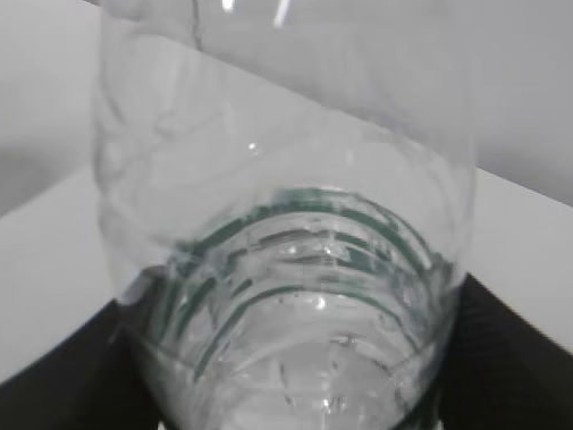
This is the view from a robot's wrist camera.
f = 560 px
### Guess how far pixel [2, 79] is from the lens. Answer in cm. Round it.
46 cm

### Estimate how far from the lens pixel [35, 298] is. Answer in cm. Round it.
31 cm

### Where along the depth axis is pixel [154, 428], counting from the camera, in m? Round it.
0.11 m

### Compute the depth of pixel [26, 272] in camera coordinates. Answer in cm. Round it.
32 cm

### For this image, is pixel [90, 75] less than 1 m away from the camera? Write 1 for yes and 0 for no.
1

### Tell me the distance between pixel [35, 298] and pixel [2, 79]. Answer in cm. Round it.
23 cm

